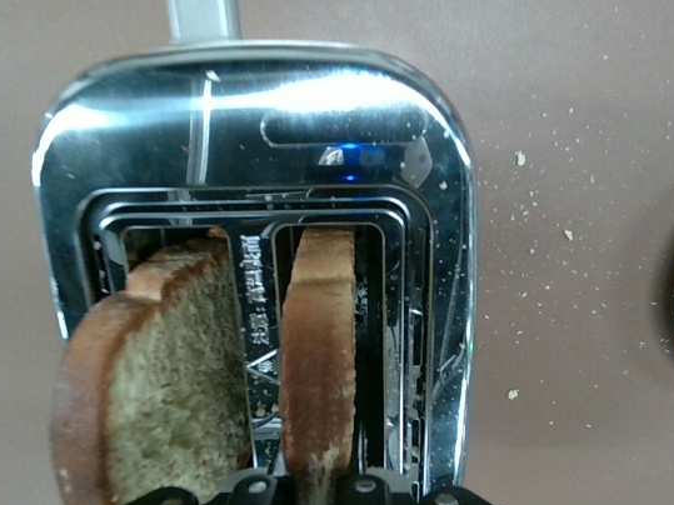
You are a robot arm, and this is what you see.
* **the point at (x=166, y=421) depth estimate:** 16.2 centimetres
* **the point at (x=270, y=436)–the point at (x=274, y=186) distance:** 10.1 centimetres
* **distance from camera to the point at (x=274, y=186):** 15.4 centimetres
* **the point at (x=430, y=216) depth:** 15.5 centimetres
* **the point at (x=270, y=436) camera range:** 19.0 centimetres
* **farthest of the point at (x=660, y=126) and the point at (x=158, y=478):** The point at (x=660, y=126)
